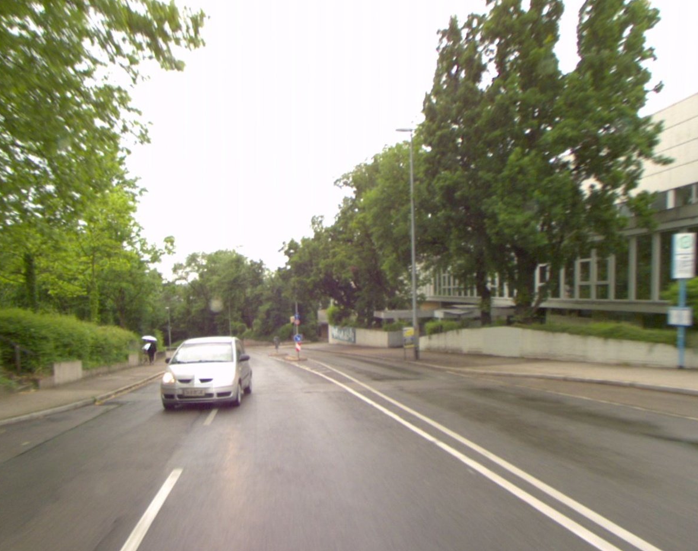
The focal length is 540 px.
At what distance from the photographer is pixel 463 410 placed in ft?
35.9

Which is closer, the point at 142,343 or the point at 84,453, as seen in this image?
the point at 84,453

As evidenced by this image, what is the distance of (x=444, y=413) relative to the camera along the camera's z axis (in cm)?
1064

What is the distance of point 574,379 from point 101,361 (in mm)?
17795

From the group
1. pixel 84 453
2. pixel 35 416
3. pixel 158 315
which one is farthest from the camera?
pixel 158 315

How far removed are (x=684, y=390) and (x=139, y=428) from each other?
11061mm

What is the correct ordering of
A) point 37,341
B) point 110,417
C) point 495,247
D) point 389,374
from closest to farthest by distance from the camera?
point 110,417
point 37,341
point 389,374
point 495,247

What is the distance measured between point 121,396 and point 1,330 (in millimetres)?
4035

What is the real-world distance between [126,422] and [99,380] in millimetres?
10190

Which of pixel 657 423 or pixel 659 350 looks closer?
pixel 657 423

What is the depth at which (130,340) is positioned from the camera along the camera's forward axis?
28614 mm

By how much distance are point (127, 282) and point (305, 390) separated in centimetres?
2188

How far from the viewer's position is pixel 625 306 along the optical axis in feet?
86.3

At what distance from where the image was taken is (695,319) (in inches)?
599

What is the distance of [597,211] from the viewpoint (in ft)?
73.0

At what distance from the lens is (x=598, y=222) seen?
22312 millimetres

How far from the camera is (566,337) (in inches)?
793

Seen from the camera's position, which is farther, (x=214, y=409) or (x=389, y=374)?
(x=389, y=374)

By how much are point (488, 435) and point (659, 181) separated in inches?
1129

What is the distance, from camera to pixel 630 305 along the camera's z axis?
25.9 meters

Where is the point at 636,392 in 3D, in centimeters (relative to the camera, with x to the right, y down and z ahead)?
(618, 264, 1260)

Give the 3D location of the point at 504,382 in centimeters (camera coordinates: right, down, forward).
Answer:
(433, 314, 1597)

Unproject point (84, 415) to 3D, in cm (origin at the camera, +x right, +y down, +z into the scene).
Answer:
(-604, 316, 1129)
